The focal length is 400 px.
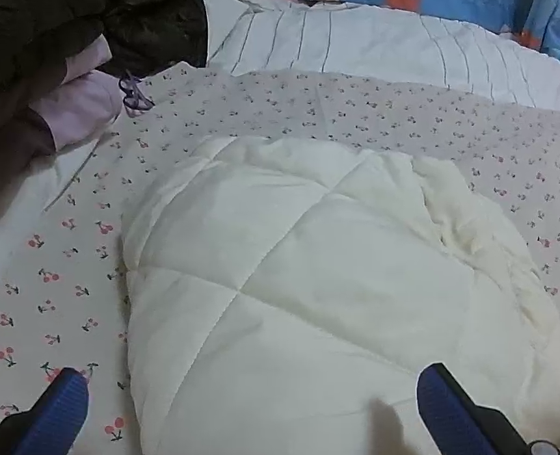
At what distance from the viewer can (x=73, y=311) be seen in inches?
10.90

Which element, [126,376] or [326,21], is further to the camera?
[326,21]

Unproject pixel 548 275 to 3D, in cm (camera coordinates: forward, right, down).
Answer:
(31.9, 25.9, 4.0)

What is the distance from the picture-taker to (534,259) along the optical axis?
334 mm

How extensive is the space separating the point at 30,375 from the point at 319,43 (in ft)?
2.39

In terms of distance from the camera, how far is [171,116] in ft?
1.75

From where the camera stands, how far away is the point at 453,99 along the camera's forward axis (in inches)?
25.06

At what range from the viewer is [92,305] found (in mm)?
286

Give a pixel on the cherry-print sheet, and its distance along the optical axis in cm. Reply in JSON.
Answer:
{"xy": [43, 318], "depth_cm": 26.3}

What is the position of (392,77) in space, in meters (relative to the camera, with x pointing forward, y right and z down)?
(0.682, 0.209, -0.278)

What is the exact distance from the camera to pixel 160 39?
610 millimetres

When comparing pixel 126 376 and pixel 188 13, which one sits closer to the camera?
pixel 126 376

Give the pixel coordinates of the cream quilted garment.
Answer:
[316,377]

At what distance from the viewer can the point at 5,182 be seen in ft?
0.91

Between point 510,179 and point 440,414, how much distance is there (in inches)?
17.51

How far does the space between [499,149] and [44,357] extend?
591 millimetres

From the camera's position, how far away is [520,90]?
0.70m

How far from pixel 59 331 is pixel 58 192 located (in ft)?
0.52

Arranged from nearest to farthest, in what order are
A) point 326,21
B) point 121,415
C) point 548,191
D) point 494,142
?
point 121,415 < point 548,191 < point 494,142 < point 326,21
